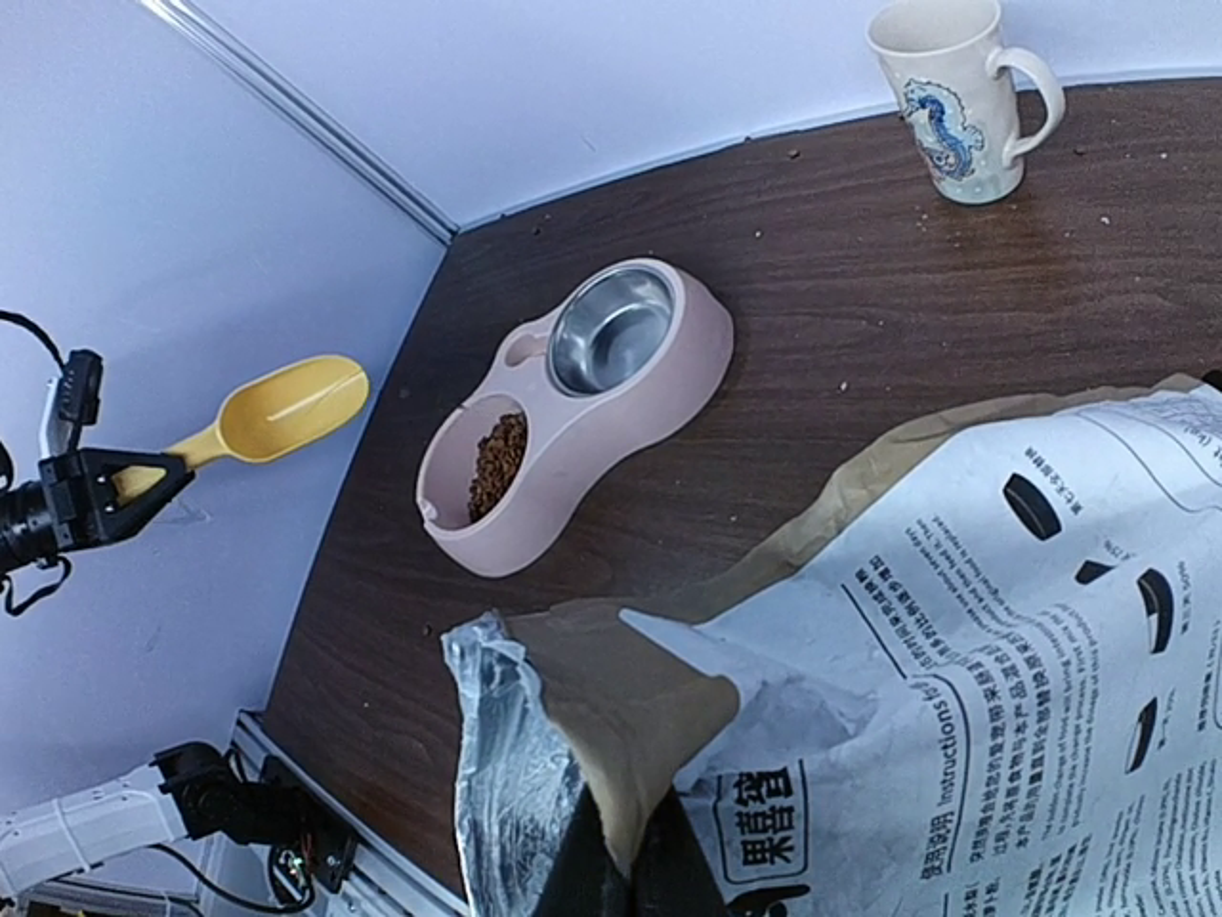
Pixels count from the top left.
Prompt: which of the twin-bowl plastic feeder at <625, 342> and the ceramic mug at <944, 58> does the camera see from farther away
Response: twin-bowl plastic feeder

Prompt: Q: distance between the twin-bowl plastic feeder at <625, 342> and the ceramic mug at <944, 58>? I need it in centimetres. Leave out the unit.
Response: 32.8

